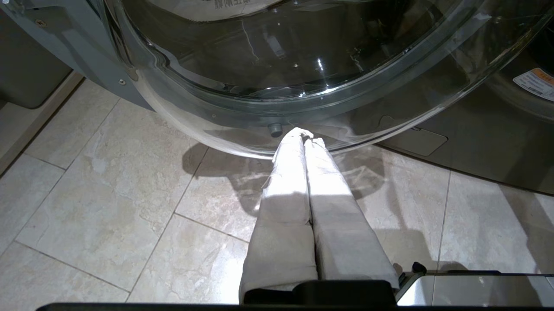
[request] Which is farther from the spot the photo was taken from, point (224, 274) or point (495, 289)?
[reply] point (224, 274)
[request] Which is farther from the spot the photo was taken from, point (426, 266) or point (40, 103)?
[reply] point (40, 103)
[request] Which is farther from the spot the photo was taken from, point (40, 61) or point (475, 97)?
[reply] point (40, 61)
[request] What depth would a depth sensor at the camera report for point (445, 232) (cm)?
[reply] 70.5 cm
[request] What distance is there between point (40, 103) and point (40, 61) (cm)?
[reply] 11.7 cm
